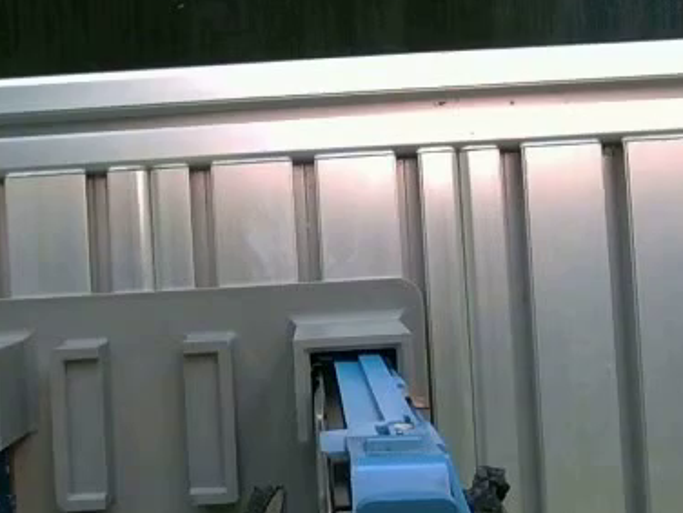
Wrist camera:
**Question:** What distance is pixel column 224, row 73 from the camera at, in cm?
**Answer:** approx. 27.2 cm

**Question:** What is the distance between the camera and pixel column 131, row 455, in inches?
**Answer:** approx. 10.5 in

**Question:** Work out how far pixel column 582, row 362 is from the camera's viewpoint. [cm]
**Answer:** approx. 28.0 cm

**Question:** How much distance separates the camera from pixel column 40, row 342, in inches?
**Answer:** approx. 10.5 in

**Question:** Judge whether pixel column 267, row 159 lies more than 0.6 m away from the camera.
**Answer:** no

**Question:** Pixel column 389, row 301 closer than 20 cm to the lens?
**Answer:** no

